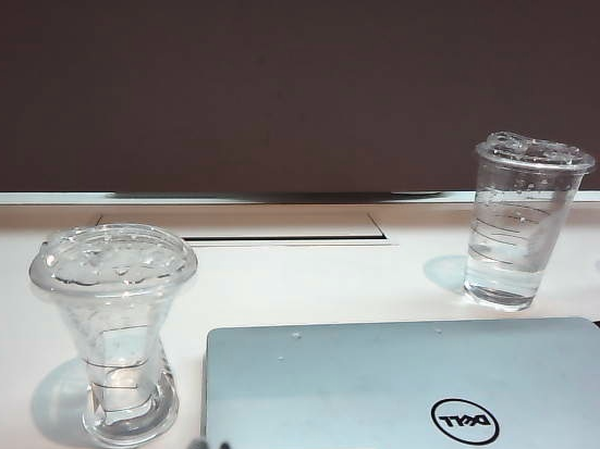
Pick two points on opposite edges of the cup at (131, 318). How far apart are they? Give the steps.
True size ≈ 14.4 cm
Edges: (98, 226), (170, 426)
Apparent size = √((170 - 98)² + (426 - 226)²) = 213 px
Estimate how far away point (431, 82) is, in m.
0.684
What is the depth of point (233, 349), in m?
0.392
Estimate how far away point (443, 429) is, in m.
0.317
